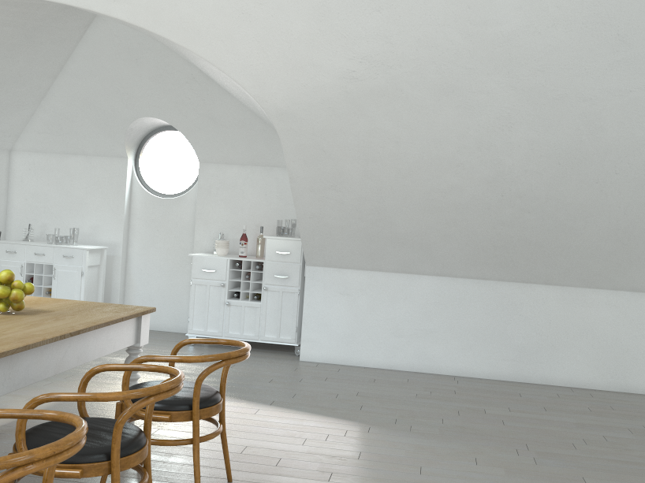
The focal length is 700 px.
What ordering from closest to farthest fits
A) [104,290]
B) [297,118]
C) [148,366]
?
[148,366] → [297,118] → [104,290]

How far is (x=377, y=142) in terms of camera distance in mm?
5101

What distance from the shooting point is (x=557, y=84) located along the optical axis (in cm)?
440

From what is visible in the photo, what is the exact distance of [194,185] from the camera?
775 cm

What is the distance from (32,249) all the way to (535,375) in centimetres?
507

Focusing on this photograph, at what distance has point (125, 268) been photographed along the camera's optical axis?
7.83m

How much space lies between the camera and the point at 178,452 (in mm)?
3944

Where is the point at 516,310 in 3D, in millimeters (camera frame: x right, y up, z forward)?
(1776, -634, 6334)

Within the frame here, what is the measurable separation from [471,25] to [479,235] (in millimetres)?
2145

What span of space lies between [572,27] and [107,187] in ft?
17.5

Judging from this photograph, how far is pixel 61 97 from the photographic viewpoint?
282 inches

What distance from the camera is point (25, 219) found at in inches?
310

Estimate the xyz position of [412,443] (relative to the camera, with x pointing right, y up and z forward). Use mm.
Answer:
(566, -1264, 4368)

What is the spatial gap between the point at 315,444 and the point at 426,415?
3.71 feet

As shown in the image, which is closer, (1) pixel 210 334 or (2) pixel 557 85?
(2) pixel 557 85

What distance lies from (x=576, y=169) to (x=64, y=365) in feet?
12.1

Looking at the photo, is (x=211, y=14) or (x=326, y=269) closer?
(x=211, y=14)

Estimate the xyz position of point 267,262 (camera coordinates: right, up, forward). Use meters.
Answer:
(-0.54, -0.21, 6.91)

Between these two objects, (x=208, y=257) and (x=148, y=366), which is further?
(x=208, y=257)

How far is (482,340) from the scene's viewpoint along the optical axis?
6389 millimetres

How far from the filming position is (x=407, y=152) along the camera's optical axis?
5139 mm

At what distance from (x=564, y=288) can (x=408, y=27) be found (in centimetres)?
315

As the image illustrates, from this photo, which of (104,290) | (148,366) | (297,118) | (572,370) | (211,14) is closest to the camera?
(148,366)
